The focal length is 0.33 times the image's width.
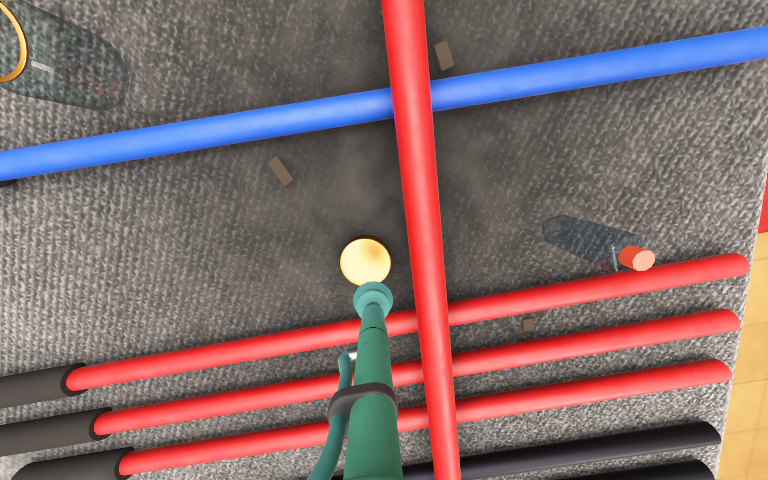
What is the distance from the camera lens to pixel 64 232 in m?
0.299

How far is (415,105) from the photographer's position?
0.214 m

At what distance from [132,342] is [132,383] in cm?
6.3

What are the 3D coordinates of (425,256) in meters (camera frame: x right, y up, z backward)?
(0.038, -0.015, -0.247)

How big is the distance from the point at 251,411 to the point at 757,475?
8.156ft

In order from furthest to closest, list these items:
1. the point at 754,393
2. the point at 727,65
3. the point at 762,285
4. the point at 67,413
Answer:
the point at 754,393
the point at 762,285
the point at 67,413
the point at 727,65

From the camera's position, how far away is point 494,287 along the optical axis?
31.8 centimetres

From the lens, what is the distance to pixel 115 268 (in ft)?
1.019

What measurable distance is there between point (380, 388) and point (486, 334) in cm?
26.7

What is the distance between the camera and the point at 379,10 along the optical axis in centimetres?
24.6

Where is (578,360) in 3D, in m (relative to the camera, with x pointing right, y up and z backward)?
(0.245, -0.152, -0.344)

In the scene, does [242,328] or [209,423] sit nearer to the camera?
[242,328]

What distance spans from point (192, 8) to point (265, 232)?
0.212 m

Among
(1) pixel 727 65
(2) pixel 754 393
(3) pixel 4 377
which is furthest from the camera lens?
(2) pixel 754 393

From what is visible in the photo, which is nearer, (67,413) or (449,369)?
(449,369)

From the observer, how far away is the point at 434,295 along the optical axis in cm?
25.7

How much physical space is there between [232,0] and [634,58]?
14.00 inches

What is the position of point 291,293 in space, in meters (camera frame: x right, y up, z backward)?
(-0.108, -0.063, -0.319)

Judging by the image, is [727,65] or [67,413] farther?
[67,413]

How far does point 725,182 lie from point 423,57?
1.139 feet

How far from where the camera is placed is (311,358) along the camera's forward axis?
343 millimetres

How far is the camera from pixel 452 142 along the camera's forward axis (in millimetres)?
276

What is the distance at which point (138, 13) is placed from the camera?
0.809 ft
